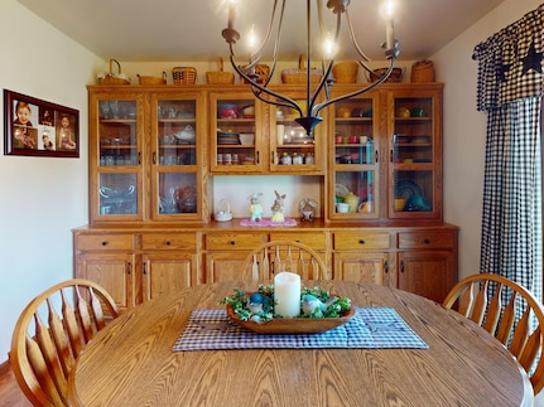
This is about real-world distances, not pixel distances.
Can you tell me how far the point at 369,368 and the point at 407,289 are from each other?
2184mm

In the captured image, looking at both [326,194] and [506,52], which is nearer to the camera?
[506,52]

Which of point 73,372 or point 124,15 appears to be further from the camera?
point 124,15

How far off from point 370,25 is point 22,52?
2.42 metres

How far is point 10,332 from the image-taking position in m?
2.35

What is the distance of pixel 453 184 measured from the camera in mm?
3038

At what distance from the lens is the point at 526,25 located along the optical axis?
2.04 metres

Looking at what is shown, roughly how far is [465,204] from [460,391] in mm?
2341

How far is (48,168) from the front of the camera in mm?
2719

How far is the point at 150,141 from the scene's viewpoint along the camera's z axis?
320 centimetres

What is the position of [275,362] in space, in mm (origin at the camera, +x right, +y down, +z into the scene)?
(11, 445, 1004)

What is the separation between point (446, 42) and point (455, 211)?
1403mm

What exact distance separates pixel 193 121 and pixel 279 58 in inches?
39.3

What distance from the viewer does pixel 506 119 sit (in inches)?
87.7

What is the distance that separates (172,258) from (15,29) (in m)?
1.90

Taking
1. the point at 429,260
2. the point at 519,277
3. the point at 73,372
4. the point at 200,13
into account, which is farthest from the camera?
the point at 429,260

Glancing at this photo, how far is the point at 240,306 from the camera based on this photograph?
123cm

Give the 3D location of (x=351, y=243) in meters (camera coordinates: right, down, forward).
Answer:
(0.65, 0.33, 2.95)

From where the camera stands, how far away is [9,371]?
2334 mm

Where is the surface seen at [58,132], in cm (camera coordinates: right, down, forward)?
(-164, -54, 282)

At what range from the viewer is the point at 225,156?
3.22 m

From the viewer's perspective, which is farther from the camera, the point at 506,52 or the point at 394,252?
the point at 394,252

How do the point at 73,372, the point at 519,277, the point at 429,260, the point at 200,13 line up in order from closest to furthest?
the point at 73,372 < the point at 519,277 < the point at 200,13 < the point at 429,260
